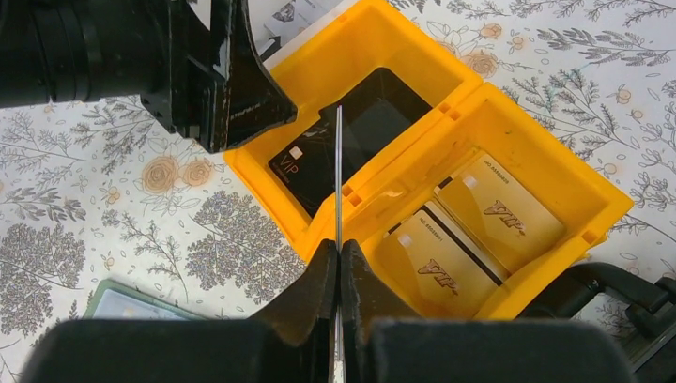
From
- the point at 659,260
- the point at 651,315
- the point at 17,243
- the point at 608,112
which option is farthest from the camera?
the point at 17,243

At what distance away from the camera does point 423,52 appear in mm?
301

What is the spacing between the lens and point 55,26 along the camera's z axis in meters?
0.191

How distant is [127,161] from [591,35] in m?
0.456

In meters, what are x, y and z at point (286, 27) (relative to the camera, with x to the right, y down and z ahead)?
(-0.053, -0.168, 0.419)

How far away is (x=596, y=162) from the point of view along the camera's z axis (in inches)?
12.72

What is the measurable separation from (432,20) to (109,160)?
0.354m

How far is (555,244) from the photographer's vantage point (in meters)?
0.295

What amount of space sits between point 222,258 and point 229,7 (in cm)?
21.8

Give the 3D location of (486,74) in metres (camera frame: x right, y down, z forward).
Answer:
(0.135, -0.106, 0.367)

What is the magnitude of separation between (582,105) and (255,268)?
1.019 feet

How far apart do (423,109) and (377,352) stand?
34.3 cm

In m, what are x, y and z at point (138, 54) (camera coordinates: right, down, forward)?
(-0.106, -0.072, 0.217)

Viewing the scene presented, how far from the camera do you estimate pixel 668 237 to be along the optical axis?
0.968 feet

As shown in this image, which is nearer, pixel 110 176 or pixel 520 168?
pixel 520 168

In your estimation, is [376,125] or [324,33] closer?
[324,33]

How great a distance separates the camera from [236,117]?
26.4 centimetres

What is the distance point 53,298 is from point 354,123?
1.066ft

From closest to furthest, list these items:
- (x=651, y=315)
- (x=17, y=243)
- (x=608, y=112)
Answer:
(x=651, y=315), (x=608, y=112), (x=17, y=243)

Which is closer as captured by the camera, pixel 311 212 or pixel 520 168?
pixel 520 168

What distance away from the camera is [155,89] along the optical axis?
0.238m

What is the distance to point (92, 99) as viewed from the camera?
218 mm

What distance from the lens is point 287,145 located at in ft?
1.216
